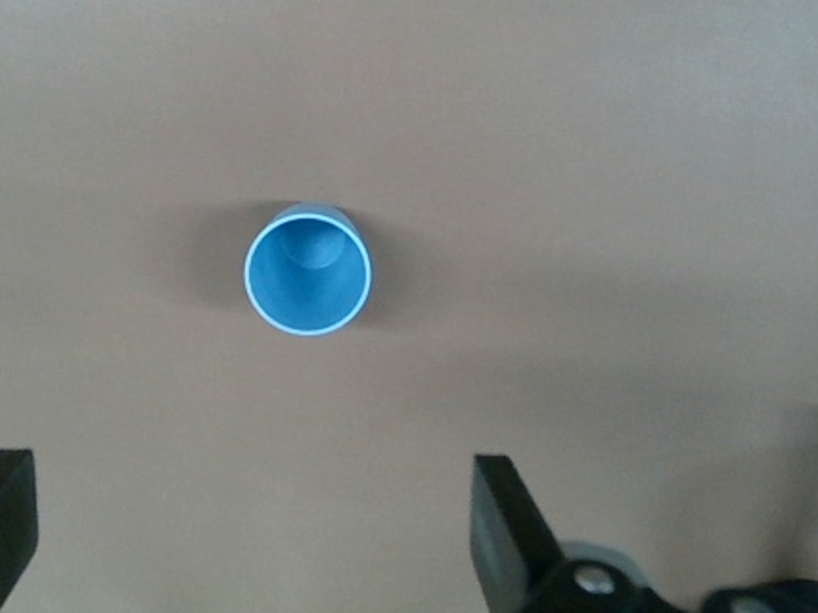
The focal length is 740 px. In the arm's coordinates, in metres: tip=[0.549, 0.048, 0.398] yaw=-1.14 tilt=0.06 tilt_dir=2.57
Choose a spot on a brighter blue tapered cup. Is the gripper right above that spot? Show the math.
Brighter blue tapered cup: pixel (307, 265)
Spot straight below the gripper: (315, 211)
Offset right in the image ≈ -0.007 m
Offset up in the image ≈ -0.047 m
Image right, in the arm's axes = (cos(yaw), sin(yaw)) = (cos(-1.14), sin(-1.14)) = (0.418, -0.909)
Image up, in the arm's axes = (-sin(yaw), cos(yaw)) = (0.909, 0.418)
Move = offset right × image right + offset up × image up = -0.007 × (0.418, -0.909) + (-0.047) × (0.909, 0.418) = (-0.046, -0.013) m
Target = tip + move = (0.549, 0.048) + (-0.046, -0.013) = (0.503, 0.035) m
Distance to move = √((-0.046)² + (-0.013)²) = 0.048 m
Lined up (within 0.02 m)? 0.048 ≥ 0.02, so no
